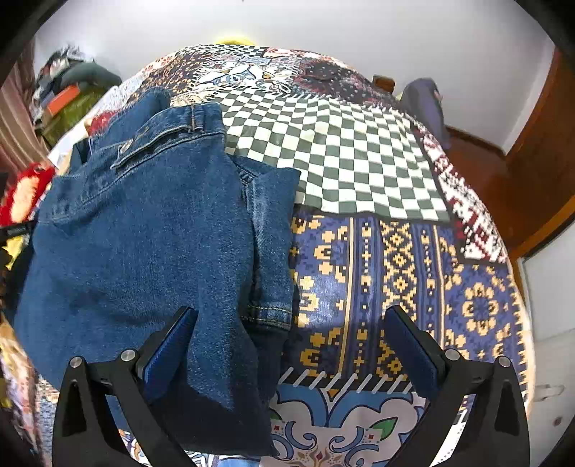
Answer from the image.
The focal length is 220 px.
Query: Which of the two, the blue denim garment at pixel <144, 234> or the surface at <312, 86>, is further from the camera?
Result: The surface at <312, 86>.
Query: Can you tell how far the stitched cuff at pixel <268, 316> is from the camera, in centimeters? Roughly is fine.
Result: About 11 centimeters.
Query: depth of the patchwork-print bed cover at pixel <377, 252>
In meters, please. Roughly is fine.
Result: About 0.15 meters.
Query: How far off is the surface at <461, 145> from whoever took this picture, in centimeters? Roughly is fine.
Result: About 113 centimeters.
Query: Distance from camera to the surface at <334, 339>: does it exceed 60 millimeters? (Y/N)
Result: Y.
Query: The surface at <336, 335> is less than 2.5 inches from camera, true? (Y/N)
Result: N.
